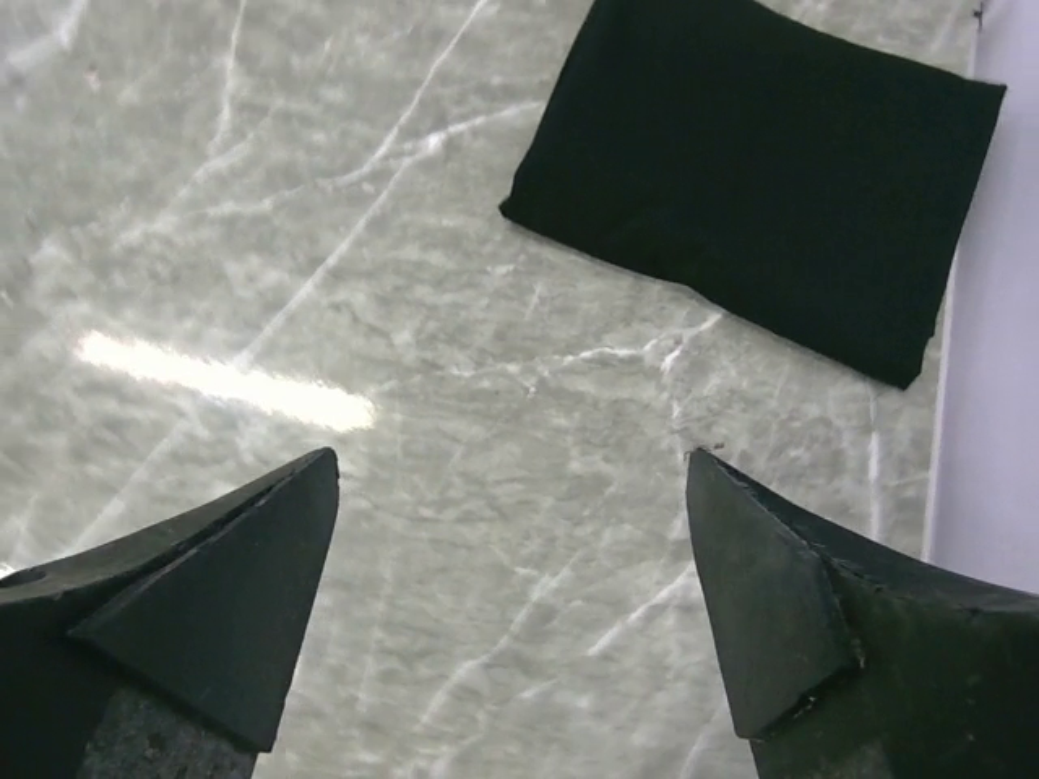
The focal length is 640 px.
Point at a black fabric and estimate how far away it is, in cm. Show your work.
Position in the image: (773, 166)
Endpoints: (555, 94), (956, 239)
Size in the image = sqrt((956 - 555)**2 + (239 - 94)**2) = 426 px
Real size ~ 28.2 cm
Depth = focal length * real size / size in the image = 640 * 28.2 / 426 = 42.4 cm
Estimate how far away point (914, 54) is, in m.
0.480
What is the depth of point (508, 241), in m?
0.421
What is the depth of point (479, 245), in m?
0.418
